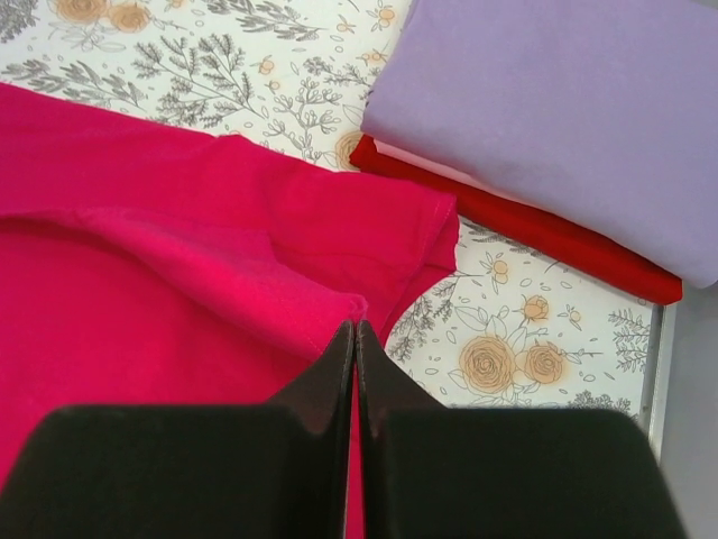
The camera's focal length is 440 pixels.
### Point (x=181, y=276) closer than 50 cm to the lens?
yes

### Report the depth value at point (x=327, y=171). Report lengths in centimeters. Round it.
It's 32 cm away.

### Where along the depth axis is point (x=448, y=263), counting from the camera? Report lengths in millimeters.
314 mm.

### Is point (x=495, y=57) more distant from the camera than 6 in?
yes

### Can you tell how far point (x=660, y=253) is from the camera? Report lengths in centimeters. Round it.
The depth is 28 cm.

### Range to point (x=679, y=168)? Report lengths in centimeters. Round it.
Somewhere near 29 cm.

